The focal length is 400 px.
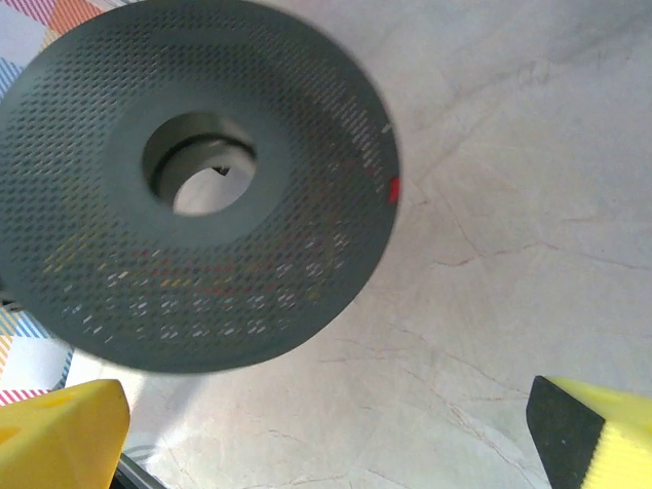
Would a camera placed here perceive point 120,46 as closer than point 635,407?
No

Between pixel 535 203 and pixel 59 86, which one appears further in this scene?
pixel 535 203

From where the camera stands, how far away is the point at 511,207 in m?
0.248

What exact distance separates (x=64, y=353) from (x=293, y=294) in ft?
2.378

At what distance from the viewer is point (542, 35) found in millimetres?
263

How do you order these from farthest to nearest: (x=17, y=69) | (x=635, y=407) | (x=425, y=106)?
(x=17, y=69), (x=425, y=106), (x=635, y=407)

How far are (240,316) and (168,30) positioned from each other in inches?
5.96

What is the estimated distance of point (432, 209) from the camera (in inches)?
11.19

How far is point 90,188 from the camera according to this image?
18.2cm

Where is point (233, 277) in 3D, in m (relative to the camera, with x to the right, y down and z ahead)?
(-0.041, 0.015, 0.178)

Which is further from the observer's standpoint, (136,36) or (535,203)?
(535,203)

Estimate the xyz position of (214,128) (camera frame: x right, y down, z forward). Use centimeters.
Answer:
(-5.7, -5.9, 20.6)

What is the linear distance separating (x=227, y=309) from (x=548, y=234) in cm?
18.2

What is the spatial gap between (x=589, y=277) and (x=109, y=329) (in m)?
0.235

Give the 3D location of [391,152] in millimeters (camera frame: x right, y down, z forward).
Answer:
(32, -45, 199)

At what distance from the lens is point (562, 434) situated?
0.082 metres

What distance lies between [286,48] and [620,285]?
20.8 cm

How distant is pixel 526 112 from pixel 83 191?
25.7cm

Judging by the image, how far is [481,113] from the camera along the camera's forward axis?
0.278 m

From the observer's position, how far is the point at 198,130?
0.208 metres

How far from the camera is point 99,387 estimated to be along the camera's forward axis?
0.274 ft

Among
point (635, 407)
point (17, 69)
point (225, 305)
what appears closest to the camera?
point (635, 407)

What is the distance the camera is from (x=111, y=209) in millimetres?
181
